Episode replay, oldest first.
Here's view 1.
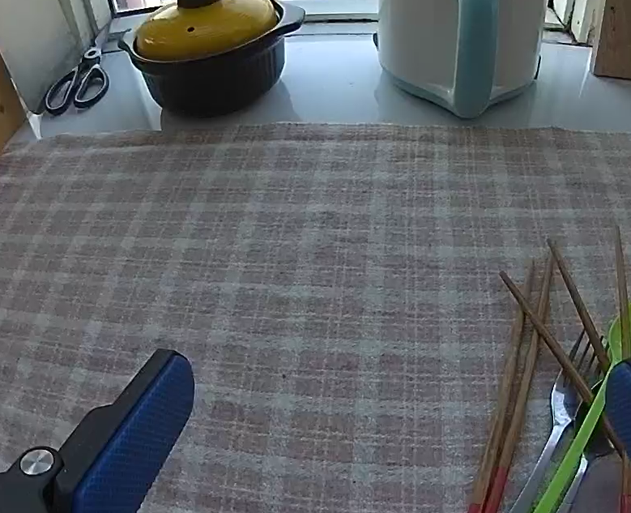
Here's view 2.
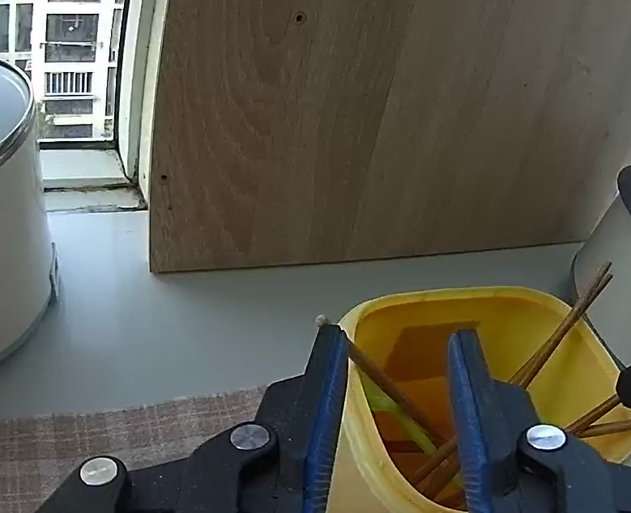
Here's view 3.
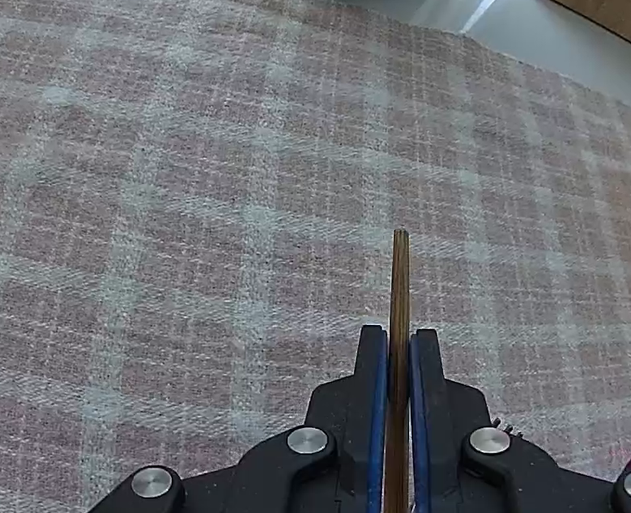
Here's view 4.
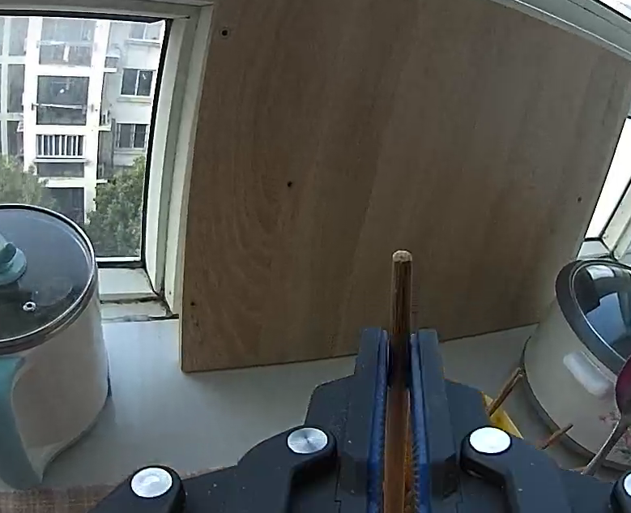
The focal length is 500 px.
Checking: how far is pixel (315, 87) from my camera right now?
Along the camera's viewing axis, pixel (315, 87) is 403 millimetres out.
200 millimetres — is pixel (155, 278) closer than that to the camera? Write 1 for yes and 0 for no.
0
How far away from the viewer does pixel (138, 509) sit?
Seen from the camera, pixel (138, 509) lies at a depth of 65 millimetres.
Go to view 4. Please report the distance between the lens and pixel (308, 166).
Relative to the camera, pixel (308, 166) sits at a depth of 438 millimetres.
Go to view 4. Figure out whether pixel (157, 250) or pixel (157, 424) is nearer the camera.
In the depth comparison of pixel (157, 424) and pixel (157, 250), the closer one is pixel (157, 424).
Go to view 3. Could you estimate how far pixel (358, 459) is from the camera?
The scene depth at pixel (358, 459) is 77 millimetres.
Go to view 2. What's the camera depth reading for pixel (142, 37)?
The picture puts pixel (142, 37) at a depth of 355 millimetres.
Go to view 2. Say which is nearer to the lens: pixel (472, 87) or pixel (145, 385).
Of pixel (472, 87) and pixel (145, 385), the camera is closer to pixel (145, 385).
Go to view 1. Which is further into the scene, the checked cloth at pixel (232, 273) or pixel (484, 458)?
Between the checked cloth at pixel (232, 273) and pixel (484, 458), the object deeper in the scene is the checked cloth at pixel (232, 273).
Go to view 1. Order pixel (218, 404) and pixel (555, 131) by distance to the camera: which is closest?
Between pixel (218, 404) and pixel (555, 131), the one that comes first in depth is pixel (218, 404).
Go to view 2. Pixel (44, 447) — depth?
In camera coordinates, pixel (44, 447) has a depth of 259 millimetres.
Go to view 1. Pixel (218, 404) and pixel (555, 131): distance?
The estimated distance from pixel (555, 131) to pixel (218, 404) is 367 millimetres.
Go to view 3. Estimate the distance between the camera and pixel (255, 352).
Judging by eye, pixel (255, 352) is 172 millimetres from the camera.
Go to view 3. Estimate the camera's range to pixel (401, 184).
The estimated depth of pixel (401, 184) from the camera is 220 millimetres.
